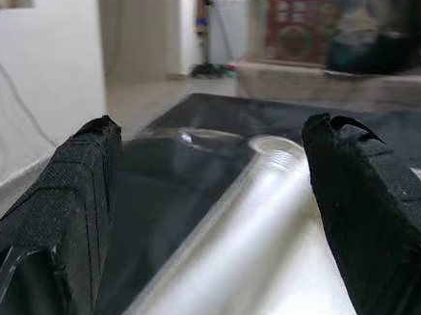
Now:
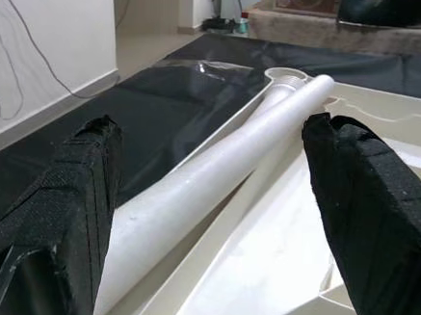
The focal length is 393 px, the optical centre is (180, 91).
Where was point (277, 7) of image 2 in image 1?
[264, 59]
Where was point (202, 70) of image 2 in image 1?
[189, 140]
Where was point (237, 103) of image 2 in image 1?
[226, 179]
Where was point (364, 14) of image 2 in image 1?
[352, 63]
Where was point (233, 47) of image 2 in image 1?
[220, 109]
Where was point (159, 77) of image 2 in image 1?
[142, 149]
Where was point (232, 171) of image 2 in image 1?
[219, 301]
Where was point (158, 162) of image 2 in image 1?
[138, 264]
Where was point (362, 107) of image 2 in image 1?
hidden
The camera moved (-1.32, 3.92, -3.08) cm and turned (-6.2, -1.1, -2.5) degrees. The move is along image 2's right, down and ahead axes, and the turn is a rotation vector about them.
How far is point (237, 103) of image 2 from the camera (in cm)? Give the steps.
Match in image 1: (226, 179)
Lens distortion: small
Without the rotation = (226, 179) rotated by (6.2, 1.1, 2.5) degrees = (230, 137)
Parallax in y = 137 - 103 = 34 px
Pixels from centre = 137 - 91 = 46 px
Depth = (focal length * move down - pixels from centre * move ahead) / parallax = (393 * 3.92 - 46 * (-3.08)) / 34 = (1540.56 - (-141.68)) / 34 = 1682.24 / 34 = 49.5 cm
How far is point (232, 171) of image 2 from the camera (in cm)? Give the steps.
Match in image 1: (219, 301)
Lens distortion: small
Without the rotation = (219, 301) rotated by (6.2, 1.1, 2.5) degrees = (217, 251)
Parallax in y = 251 - 171 = 80 px
Pixels from centre = 251 - 91 = 160 px
Depth = (focal length * move down - pixels from centre * move ahead) / parallax = (393 * 3.92 - 160 * (-3.08)) / 80 = (1540.56 - (-492.8)) / 80 = 2033.36 / 80 = 25.4 cm
